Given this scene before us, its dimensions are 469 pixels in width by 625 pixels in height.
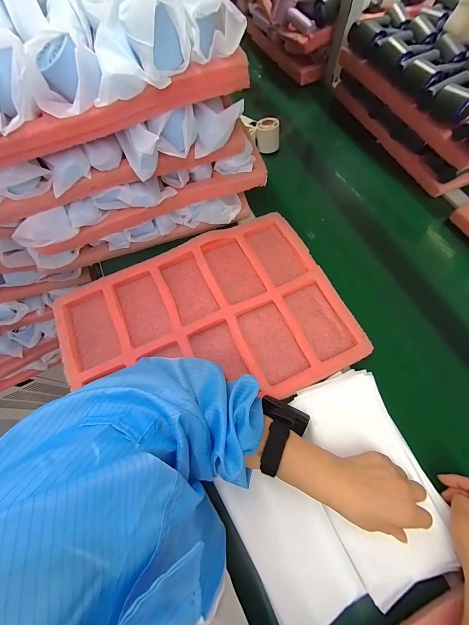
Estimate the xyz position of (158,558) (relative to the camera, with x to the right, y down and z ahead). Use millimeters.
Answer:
(-52, 169, 181)

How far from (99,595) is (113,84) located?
450 mm

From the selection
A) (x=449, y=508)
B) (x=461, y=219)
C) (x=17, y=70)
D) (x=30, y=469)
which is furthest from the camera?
(x=461, y=219)

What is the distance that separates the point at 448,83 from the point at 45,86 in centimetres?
68.3

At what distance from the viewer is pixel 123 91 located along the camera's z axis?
1.011ft

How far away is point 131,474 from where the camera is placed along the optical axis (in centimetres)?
18.8

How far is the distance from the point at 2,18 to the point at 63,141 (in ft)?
0.45

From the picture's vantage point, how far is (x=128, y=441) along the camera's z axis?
0.22m

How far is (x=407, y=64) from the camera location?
0.54 metres

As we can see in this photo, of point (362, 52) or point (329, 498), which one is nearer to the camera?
point (329, 498)

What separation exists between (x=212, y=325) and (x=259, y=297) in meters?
0.10

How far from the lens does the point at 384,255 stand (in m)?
0.53

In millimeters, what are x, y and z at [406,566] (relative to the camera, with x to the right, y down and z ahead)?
(204, 300, 312)

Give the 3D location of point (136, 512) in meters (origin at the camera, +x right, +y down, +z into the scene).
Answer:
(-0.066, 0.136, 0.178)

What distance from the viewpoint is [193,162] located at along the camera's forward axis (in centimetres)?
42.3

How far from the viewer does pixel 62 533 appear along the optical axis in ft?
0.47

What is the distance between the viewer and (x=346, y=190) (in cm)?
63.0

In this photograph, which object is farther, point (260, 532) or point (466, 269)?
point (466, 269)

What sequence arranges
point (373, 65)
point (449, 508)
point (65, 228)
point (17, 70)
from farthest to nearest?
point (373, 65) → point (65, 228) → point (449, 508) → point (17, 70)

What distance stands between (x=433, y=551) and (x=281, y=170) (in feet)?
2.41

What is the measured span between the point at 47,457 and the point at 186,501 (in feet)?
0.38

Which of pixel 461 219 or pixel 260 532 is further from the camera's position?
pixel 461 219

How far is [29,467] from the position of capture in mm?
168
